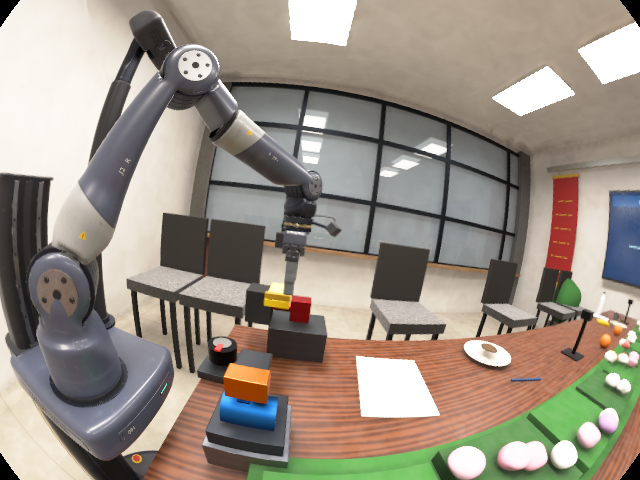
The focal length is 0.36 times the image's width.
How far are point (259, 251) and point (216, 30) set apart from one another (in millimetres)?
2760

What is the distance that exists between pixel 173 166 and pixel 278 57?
2070 millimetres

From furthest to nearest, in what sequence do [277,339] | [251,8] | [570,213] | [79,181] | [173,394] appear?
[570,213] > [251,8] > [173,394] > [277,339] > [79,181]

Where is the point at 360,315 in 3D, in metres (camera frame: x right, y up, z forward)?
(0.582, -1.085, 3.174)

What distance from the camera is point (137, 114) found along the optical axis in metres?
0.206

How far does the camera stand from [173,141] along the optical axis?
2.406 metres

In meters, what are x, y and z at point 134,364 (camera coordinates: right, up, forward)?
(-0.337, -0.226, 0.281)

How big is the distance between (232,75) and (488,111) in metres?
4.184

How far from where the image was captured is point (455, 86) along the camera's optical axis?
2349 millimetres

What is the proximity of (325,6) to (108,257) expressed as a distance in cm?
321.9

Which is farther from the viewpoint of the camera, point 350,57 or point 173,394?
point 350,57

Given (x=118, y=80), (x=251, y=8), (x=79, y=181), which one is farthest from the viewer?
(x=251, y=8)

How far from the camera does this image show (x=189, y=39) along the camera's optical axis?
184.5cm

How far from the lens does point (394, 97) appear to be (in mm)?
3144

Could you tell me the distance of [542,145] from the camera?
272.8 centimetres

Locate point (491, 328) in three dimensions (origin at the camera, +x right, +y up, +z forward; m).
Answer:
(2.780, -1.434, 2.841)

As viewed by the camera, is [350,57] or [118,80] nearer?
[118,80]

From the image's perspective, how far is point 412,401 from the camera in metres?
0.543

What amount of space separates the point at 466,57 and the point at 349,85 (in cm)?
185.7

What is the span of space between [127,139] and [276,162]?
0.263 metres

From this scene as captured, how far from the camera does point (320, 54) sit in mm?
2347

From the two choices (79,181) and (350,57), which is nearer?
(79,181)

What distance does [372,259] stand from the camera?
312.7cm
